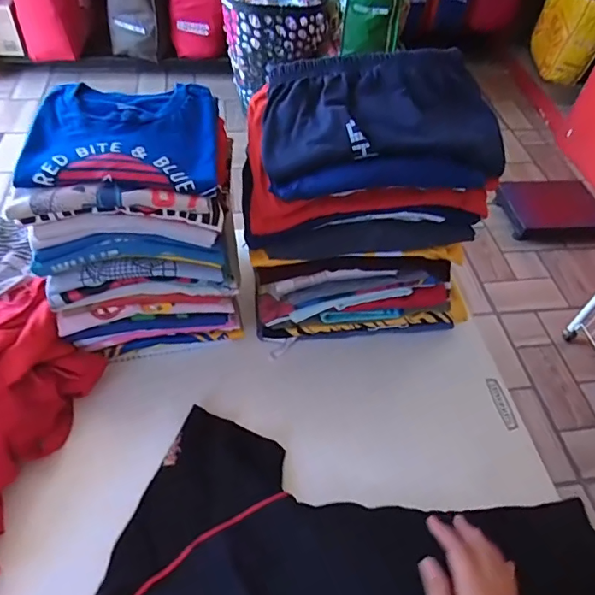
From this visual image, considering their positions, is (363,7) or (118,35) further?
(118,35)

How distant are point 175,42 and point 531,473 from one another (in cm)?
259.0

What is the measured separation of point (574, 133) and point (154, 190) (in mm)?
2513

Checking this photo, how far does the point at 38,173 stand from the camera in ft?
1.477

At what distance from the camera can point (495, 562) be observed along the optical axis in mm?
456

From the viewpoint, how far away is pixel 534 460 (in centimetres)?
61.7

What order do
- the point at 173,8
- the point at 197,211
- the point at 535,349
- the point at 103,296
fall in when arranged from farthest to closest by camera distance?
the point at 173,8
the point at 535,349
the point at 103,296
the point at 197,211

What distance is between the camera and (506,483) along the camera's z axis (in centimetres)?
61.0

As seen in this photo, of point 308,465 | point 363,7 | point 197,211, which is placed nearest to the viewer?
point 197,211

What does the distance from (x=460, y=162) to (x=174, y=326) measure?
393mm

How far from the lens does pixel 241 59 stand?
2.166 metres

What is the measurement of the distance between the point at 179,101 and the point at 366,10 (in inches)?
74.60

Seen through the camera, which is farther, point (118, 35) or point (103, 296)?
point (118, 35)

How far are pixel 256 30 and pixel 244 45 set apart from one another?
94 mm

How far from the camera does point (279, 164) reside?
48.6cm

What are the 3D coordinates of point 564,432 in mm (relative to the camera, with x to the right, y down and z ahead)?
(797, 404, 1431)

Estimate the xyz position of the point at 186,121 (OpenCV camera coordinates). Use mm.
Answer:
(-121, -191, 522)

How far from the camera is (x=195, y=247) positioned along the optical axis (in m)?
0.525

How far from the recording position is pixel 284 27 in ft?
6.714

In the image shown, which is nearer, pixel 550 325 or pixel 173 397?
pixel 173 397

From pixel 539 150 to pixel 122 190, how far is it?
7.812ft

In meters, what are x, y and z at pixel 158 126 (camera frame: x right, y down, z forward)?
(-0.148, -0.181, 0.510)

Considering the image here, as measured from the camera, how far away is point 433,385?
0.686m
